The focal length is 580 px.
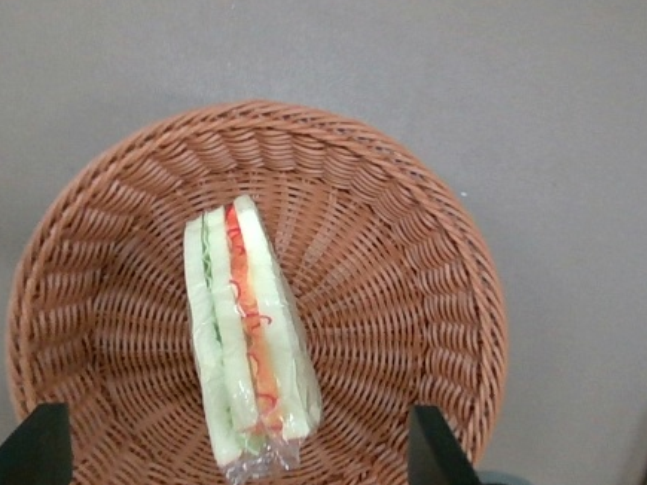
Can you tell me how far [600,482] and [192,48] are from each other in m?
0.410

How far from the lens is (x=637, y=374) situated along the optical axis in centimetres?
41.5

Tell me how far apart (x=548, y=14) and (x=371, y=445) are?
308 millimetres

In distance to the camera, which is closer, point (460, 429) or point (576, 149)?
point (460, 429)

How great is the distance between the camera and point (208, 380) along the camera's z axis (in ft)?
0.918

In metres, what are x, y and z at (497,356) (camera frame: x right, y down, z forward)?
(0.100, 0.066, 0.343)

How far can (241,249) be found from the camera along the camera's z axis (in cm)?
31.9

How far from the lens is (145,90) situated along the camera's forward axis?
14.47 inches

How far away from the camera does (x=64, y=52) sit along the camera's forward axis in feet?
1.183

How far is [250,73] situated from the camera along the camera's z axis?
1.220 ft

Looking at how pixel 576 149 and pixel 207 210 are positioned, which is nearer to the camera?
pixel 207 210

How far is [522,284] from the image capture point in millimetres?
402

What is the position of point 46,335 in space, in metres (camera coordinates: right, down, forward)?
(-0.169, 0.057, 0.342)

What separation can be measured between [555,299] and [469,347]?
3.59 inches

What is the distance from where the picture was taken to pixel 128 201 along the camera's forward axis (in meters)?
0.345

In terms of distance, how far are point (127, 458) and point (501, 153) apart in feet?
1.045

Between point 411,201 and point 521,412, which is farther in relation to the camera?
point 521,412

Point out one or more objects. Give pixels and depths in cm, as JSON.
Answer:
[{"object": "basket", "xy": [402, 267], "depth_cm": 38.0}, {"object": "sandwich", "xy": [247, 333], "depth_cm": 29.0}]
